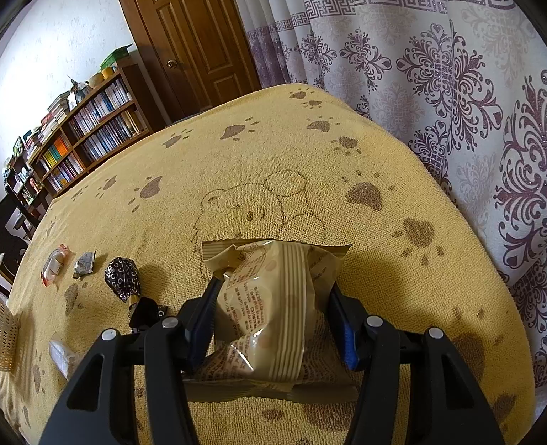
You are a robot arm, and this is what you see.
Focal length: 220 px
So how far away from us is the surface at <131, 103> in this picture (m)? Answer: 1.105
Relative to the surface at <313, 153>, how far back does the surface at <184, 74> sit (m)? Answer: 1.008
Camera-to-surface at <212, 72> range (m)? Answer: 1.242
